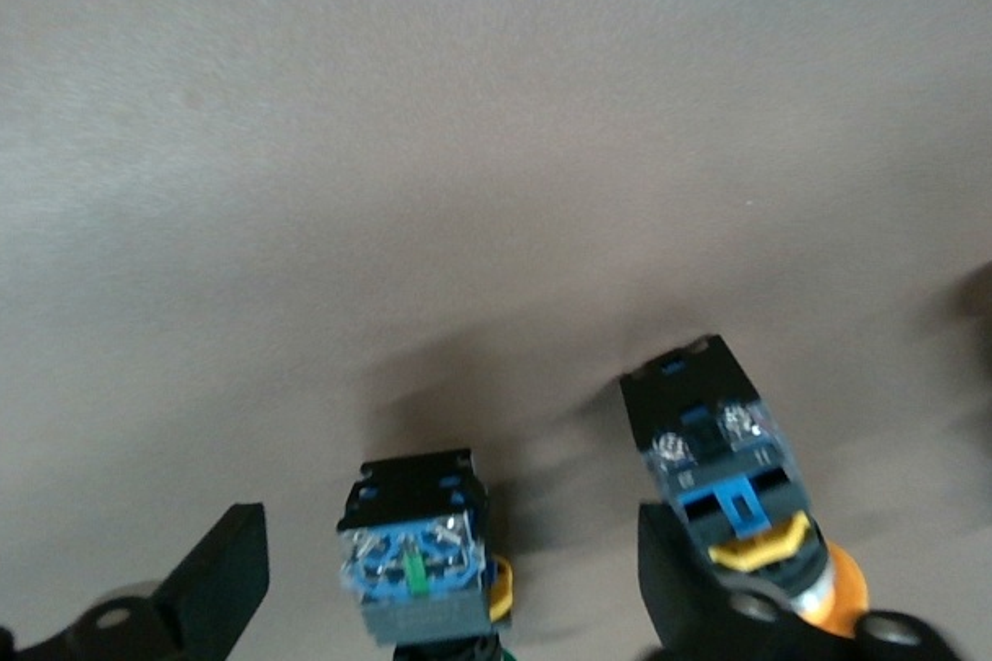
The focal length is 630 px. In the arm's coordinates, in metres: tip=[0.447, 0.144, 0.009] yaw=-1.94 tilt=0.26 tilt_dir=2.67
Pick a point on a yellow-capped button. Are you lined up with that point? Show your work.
Yellow-capped button: at (415, 563)
Where the gripper would land: (456, 515)
Gap right in the picture ≈ -0.010 m
Gap up in the picture ≈ -0.006 m
Picture right, in the arm's axes = (cos(yaw), sin(yaw)) = (cos(-1.94), sin(-1.94)) = (-0.361, -0.933)
Picture up, in the arm's axes = (-sin(yaw), cos(yaw)) = (0.933, -0.361)
Move = gap right × picture right + gap up × picture up = -0.010 × (-0.361, -0.933) + (-0.006) × (0.933, -0.361) = (-0.002, 0.011) m
Goal = tip + move = (0.447, 0.144) + (-0.002, 0.011) = (0.445, 0.155) m
Length of the move = √((-0.002)² + 0.011²) = 0.011 m
Lined up (within 0.02 m)? 0.011 < 0.02, so yes
